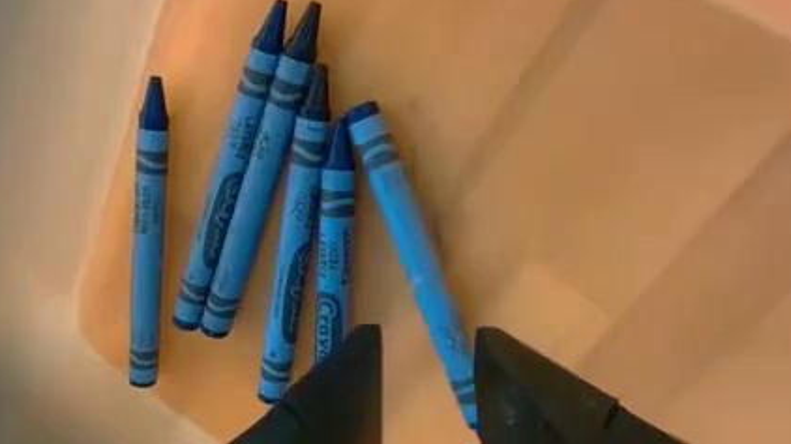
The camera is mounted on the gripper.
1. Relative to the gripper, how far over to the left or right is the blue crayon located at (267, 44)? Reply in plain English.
For the fingers to line up with the blue crayon located at (267, 44), the hand should shift 1.4 inches to the left.
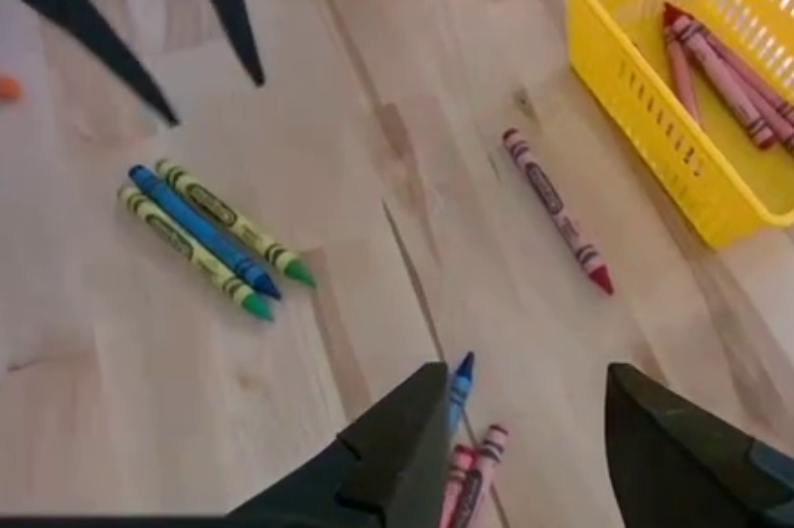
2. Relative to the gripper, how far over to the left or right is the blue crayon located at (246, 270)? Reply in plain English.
For the fingers to line up with the blue crayon located at (246, 270), the hand should shift 4.3 inches to the left.
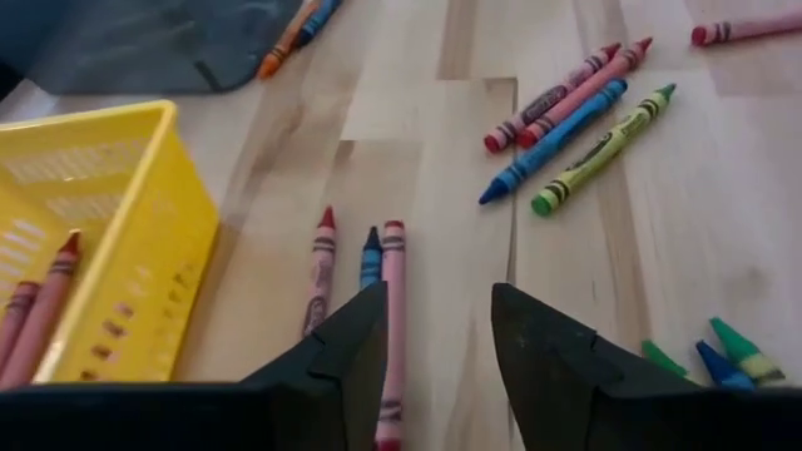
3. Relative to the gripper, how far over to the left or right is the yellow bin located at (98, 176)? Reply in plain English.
For the fingers to line up with the yellow bin located at (98, 176), the hand should shift 5.7 inches to the left.
